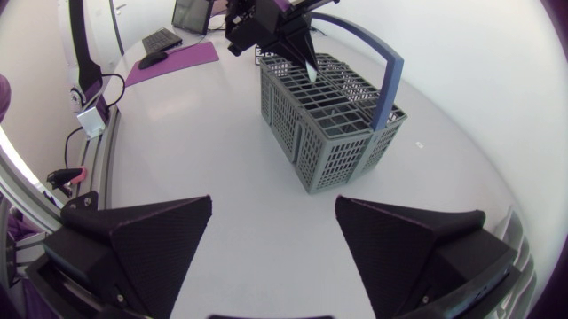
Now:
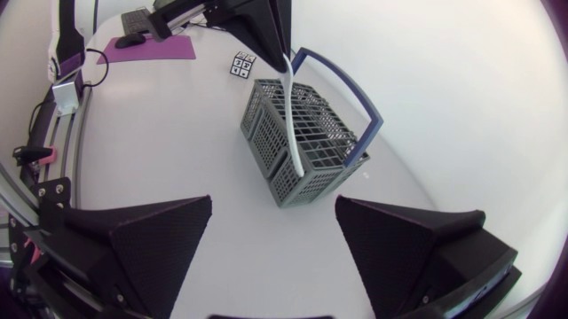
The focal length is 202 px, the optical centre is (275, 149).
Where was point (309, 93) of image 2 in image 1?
[325, 61]
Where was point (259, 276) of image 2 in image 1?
[279, 274]
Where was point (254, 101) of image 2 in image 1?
[264, 83]
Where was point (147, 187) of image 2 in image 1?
[168, 186]
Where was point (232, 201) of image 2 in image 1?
[254, 191]
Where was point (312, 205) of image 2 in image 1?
[350, 185]
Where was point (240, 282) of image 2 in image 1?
[257, 280]
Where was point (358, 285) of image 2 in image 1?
hidden
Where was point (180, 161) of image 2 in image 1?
[201, 157]
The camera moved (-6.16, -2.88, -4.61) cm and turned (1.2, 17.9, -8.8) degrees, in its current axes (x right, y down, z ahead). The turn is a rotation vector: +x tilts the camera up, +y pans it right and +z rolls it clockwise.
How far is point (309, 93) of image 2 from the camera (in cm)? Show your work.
Same point in image 1: (325, 61)
Lens distortion: too large to triangulate
Depth by eye ≈ 40.8 cm
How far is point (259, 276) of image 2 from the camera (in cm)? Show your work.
Same point in image 1: (279, 274)
Lens distortion: too large to triangulate
Depth by eye ≈ 24.6 cm
